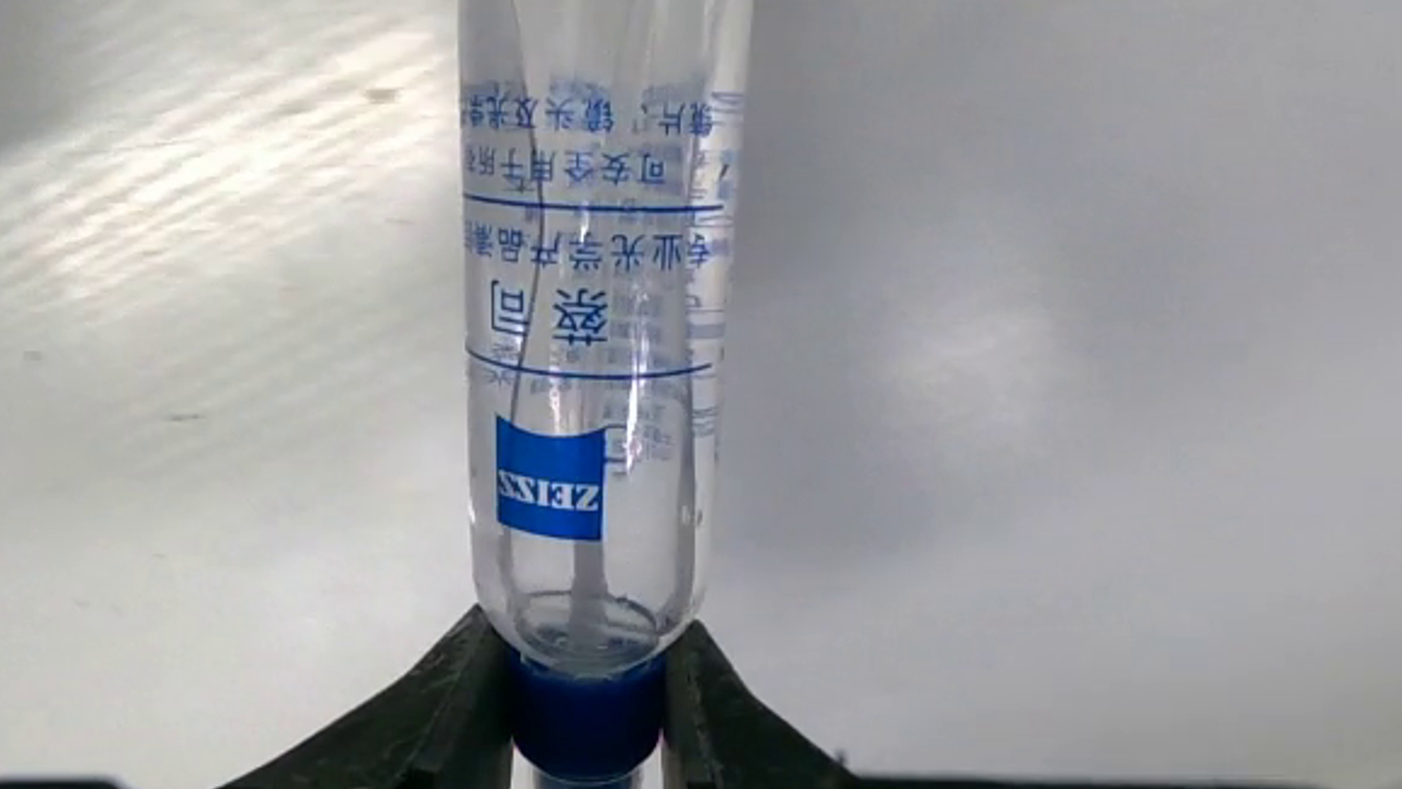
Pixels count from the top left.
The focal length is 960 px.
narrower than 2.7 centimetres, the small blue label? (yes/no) yes
